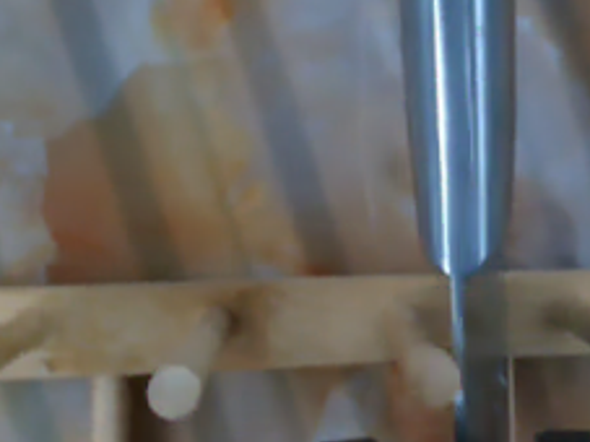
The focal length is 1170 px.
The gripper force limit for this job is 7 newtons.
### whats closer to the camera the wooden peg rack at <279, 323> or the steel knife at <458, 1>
The steel knife is closest.

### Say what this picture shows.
A shiny metal utensil hangs in front of a wooden rail with round pegs, with a mottled, stained surface behind.

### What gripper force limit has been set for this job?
The gripper force limit is 7 newtons.

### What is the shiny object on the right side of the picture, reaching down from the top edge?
It looks like a metal utensil, probably a knife with a polished steel handle.

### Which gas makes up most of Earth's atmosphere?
Nitrogen

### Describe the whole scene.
A pale wooden rail with rounded pegs runs across the lower part of the view, and a shiny metal utensil points down in front of it on the right. Behind them is a blotchy surface in grey, orange and tan, crossed by slanted dark bands. The image is soft and slightly blurred.

